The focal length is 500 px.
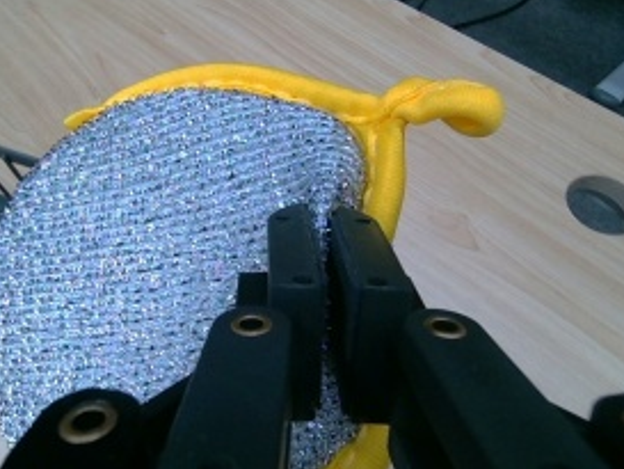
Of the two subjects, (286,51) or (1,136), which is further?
(286,51)

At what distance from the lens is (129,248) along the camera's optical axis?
9.7 centimetres

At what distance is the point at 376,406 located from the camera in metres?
0.08

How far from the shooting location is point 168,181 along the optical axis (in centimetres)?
9.9

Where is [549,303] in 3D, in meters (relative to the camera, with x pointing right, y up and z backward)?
(0.148, -0.043, -0.320)

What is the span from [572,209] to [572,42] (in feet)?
4.06

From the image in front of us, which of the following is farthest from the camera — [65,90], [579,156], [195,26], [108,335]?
[195,26]

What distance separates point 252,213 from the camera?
0.321 ft

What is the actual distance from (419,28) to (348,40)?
6.5 centimetres

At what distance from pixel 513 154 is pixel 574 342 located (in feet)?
0.47

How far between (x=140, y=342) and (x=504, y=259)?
0.29 meters

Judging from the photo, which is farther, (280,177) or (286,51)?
(286,51)

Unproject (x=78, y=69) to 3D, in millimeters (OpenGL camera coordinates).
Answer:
(-203, 143, -417)

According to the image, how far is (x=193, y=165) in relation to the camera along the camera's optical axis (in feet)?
0.33

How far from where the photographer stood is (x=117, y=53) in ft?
1.40

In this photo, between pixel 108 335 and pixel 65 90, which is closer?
pixel 108 335

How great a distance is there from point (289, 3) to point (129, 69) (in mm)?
162

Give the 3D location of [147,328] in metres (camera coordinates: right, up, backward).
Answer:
(-0.032, -0.018, -0.094)

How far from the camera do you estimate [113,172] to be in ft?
0.33

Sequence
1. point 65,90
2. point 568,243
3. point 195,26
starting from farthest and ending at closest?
1. point 195,26
2. point 65,90
3. point 568,243

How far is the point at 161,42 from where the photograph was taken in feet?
1.43

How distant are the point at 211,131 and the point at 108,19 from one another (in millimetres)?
428

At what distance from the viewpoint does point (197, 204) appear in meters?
0.10
